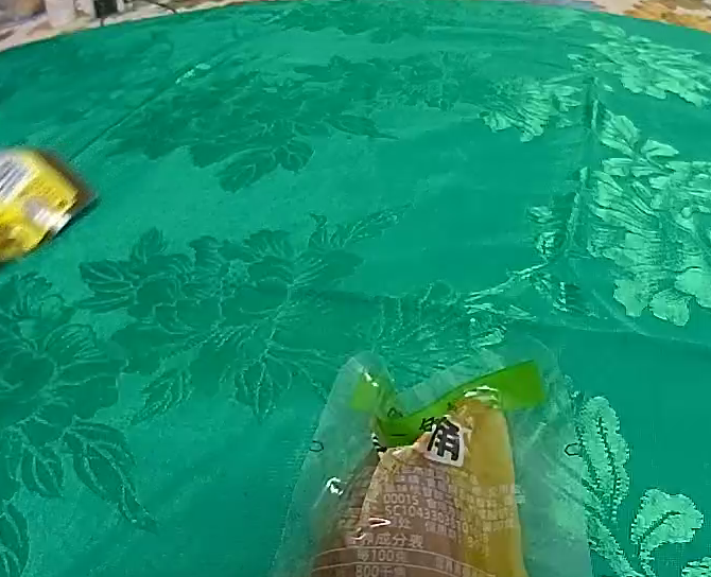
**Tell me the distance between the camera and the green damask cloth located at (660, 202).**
0.222 m.

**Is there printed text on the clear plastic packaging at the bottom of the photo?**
Yes, it has printed text.

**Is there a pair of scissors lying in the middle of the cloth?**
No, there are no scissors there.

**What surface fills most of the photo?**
A shiny green cloth with a floral pattern covers most of the view.

